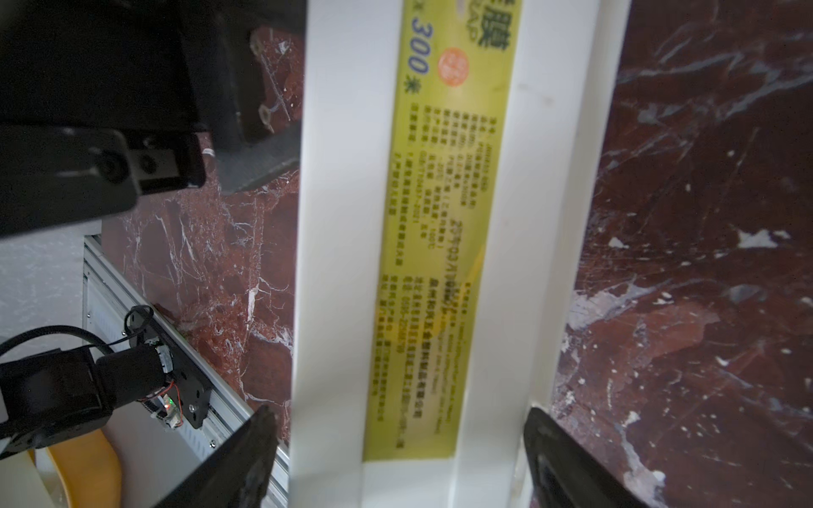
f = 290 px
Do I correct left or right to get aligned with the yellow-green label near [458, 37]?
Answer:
right
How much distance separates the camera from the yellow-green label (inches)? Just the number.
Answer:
2.7
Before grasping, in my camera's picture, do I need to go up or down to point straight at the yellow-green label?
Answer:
up
